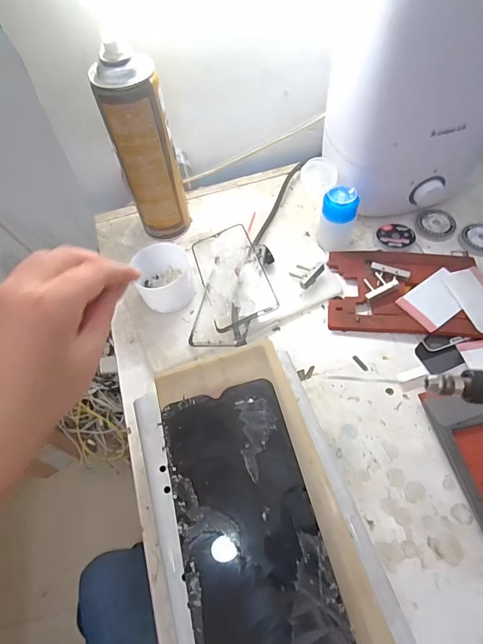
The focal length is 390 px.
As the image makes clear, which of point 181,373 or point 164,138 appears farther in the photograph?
point 164,138

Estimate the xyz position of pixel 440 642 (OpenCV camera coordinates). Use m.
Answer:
(0.147, 0.237, 0.288)

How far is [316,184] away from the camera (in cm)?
51.4

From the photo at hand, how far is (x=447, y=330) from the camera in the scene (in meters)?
0.414

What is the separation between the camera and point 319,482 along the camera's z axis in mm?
210

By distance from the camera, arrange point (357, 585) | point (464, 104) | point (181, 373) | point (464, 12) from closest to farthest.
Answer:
point (357, 585)
point (181, 373)
point (464, 12)
point (464, 104)

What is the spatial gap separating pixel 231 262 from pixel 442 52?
28.2 cm

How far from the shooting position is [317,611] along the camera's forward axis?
180mm

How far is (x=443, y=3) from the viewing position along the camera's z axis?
0.315 m

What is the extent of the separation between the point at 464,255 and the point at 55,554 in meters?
1.140

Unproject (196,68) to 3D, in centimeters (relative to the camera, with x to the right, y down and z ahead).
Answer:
(-5.7, -31.8, 48.9)

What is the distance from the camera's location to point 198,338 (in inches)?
16.74

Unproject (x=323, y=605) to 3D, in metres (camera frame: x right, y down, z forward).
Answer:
(0.038, 0.132, 0.181)

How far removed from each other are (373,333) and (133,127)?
1.083 ft

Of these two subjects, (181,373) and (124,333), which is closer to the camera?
(181,373)

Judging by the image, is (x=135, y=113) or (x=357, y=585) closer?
(x=357, y=585)

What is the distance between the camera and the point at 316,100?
0.514 m

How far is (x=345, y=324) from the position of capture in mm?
431

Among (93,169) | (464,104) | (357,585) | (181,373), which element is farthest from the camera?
(93,169)

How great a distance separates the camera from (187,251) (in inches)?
19.53

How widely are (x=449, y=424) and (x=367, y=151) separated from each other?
29.8cm

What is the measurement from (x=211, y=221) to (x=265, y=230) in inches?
3.13

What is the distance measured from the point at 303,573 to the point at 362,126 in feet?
1.362
